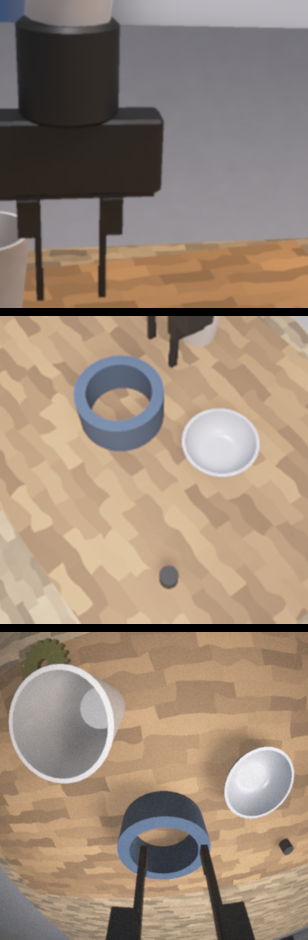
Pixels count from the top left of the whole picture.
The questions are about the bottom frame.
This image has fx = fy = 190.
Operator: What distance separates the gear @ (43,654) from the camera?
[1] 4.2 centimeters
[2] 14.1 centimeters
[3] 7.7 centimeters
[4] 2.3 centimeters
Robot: 2
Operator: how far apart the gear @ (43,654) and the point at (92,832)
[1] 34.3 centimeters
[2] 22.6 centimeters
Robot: 2
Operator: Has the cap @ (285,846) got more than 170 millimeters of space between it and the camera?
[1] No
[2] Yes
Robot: 2
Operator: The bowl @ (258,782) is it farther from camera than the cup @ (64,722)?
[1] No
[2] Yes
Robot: 2
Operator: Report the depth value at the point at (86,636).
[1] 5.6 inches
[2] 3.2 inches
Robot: 1
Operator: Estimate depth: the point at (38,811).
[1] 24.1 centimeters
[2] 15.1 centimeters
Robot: 1
